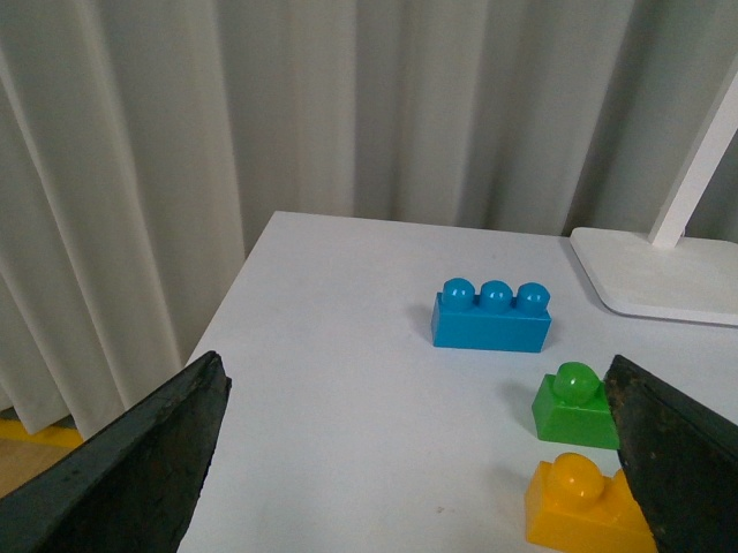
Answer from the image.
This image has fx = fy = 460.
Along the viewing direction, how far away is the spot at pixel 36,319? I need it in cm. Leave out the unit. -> 94.8
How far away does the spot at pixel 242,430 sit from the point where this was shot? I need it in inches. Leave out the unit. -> 12.6
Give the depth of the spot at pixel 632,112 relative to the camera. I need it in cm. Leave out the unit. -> 60.1
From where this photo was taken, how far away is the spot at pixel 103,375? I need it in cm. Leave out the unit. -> 111.0
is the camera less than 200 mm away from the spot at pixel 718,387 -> No.
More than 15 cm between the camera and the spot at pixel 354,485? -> Yes.
